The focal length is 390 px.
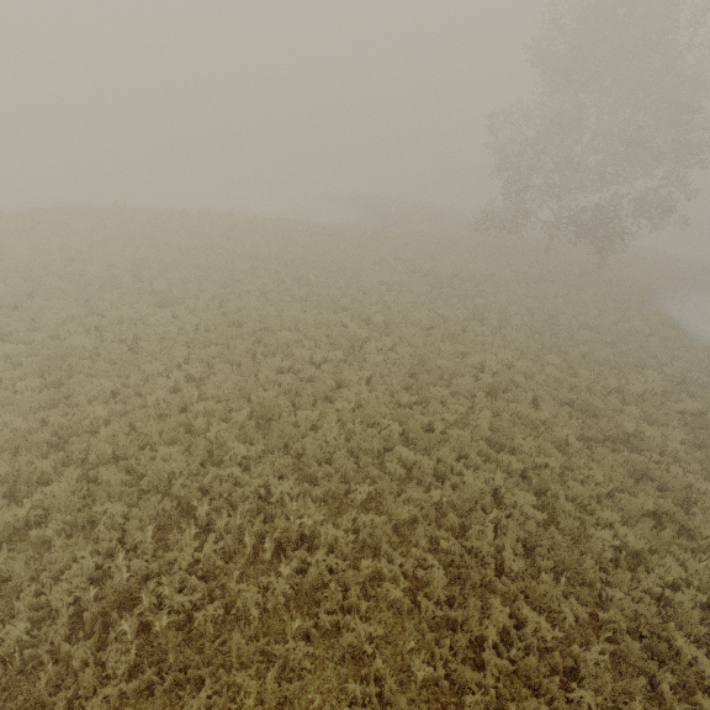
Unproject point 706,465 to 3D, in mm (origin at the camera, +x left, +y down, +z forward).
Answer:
(-10261, 3190, 11678)

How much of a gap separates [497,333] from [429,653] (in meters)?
13.5

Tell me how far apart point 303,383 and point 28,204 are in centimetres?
2698

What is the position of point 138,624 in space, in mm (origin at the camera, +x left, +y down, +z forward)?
(3382, 4196, 6342)

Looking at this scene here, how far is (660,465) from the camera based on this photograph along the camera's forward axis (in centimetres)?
1113

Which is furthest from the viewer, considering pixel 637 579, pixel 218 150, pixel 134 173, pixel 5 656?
pixel 218 150

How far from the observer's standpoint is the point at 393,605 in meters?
7.28

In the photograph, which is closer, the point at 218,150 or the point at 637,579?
the point at 637,579

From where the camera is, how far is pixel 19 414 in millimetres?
9474

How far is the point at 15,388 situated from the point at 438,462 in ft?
36.0

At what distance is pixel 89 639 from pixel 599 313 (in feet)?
80.0

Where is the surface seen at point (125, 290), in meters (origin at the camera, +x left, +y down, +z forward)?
(9.31, -2.65, 15.85)

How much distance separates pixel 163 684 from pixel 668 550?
10.3 meters

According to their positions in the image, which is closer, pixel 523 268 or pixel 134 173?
pixel 523 268

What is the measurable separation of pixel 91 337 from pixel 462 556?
12258mm

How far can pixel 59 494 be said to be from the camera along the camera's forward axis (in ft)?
24.4

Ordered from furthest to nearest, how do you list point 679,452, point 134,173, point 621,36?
point 134,173 → point 621,36 → point 679,452

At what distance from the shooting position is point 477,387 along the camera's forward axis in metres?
13.4

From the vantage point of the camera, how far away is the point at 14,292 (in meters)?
14.5

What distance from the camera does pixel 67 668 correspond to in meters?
5.86

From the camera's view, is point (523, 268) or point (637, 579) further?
point (523, 268)
